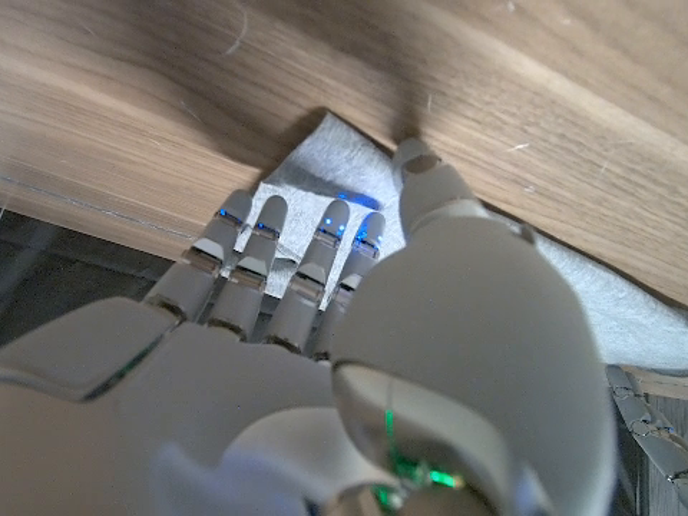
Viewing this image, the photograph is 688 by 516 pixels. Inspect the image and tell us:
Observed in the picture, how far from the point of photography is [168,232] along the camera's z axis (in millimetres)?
399

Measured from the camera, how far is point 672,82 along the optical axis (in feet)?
0.33

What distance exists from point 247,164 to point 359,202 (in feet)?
0.23

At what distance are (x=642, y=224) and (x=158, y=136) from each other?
25.2 centimetres

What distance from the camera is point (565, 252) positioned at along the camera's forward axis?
199 millimetres

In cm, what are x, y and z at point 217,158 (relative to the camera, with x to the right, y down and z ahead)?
(-7.8, -5.6, 18.7)

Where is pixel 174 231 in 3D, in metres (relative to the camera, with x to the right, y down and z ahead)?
(-0.221, -0.032, 0.386)

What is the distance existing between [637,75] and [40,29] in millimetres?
208

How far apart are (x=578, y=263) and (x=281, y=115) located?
0.605 ft

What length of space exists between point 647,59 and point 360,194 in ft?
0.35

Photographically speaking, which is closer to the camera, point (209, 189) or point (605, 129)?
point (605, 129)

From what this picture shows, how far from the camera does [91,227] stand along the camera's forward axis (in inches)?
19.05

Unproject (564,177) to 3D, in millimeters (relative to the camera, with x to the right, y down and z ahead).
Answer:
(90, -31, 146)

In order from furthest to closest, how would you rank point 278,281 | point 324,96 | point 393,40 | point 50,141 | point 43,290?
1. point 43,290
2. point 278,281
3. point 50,141
4. point 324,96
5. point 393,40

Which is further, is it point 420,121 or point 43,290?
point 43,290

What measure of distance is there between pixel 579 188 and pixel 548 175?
0.053 feet

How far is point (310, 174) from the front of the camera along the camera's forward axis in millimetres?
168

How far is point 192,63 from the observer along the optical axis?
120mm

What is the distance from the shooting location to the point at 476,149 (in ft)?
0.46

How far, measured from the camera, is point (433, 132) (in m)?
0.13

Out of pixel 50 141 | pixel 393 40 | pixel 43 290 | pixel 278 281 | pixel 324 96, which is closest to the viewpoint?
pixel 393 40

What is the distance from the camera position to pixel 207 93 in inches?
5.33

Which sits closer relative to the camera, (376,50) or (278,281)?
(376,50)
